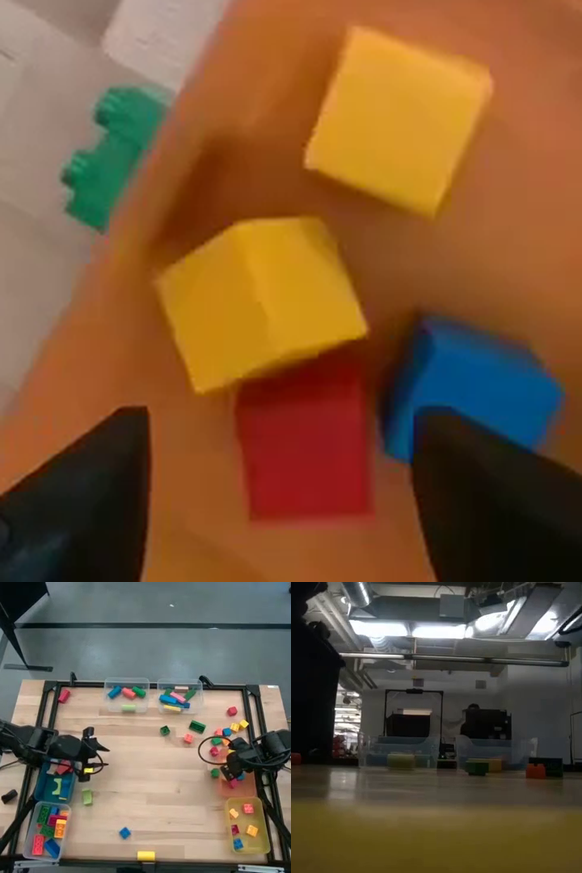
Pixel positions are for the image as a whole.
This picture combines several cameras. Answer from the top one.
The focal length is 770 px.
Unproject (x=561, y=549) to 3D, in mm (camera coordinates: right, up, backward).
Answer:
(26, -25, -76)

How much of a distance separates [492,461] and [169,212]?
0.13 meters

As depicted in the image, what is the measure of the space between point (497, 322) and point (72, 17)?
0.431 feet

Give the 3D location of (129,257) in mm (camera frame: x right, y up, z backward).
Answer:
(-43, 9, -203)

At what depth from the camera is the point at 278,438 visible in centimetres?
17.4

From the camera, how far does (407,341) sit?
8.02 inches

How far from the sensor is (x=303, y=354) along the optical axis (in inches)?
6.47

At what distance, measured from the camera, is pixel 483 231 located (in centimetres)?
19.6

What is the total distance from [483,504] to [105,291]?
0.449 feet

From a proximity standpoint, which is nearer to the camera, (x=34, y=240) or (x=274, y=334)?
(x=274, y=334)

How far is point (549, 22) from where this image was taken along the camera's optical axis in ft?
0.60

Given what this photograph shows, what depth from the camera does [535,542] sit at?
0.263 ft

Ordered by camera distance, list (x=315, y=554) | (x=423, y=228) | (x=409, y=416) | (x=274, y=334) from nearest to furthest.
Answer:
(x=274, y=334)
(x=409, y=416)
(x=423, y=228)
(x=315, y=554)

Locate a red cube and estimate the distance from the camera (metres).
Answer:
[300, 447], 0.175 metres

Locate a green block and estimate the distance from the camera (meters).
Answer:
(98,155), 0.166 meters

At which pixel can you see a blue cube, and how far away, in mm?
(466, 388), 175 mm

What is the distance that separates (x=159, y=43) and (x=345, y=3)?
0.150ft

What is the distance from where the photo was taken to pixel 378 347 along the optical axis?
0.21 m

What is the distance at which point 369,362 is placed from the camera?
20.6cm
